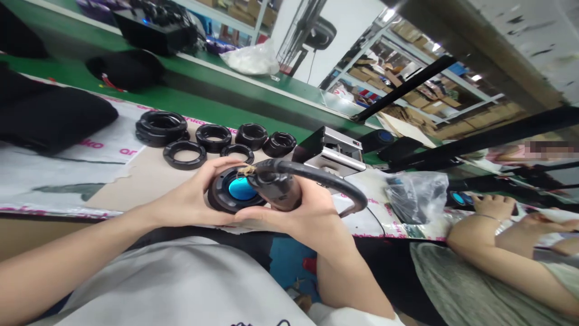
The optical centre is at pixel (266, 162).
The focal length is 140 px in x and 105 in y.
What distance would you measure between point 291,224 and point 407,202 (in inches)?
20.80

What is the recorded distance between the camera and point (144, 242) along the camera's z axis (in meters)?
0.36

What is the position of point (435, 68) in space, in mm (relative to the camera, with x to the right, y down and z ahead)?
(656, -485, 551)

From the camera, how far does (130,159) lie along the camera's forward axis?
0.939 feet

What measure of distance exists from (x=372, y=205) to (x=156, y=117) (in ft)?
2.21

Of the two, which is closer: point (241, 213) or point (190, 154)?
point (241, 213)

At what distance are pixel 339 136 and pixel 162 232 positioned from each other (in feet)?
1.98

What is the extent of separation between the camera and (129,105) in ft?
1.11

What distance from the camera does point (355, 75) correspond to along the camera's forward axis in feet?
5.36

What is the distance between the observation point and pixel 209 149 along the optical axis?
350 mm

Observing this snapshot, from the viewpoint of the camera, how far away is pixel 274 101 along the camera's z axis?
2.118ft

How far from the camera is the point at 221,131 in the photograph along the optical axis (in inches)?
13.99

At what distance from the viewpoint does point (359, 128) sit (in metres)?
0.87

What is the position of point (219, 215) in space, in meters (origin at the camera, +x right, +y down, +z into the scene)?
(-0.062, 0.092, 0.178)

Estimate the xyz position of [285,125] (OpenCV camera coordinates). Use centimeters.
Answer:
(6.6, -17.6, 53.3)

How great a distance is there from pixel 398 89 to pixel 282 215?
909 millimetres

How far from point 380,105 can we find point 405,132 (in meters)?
0.51

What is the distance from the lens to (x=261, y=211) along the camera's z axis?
0.15 metres

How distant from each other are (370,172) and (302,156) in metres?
0.33
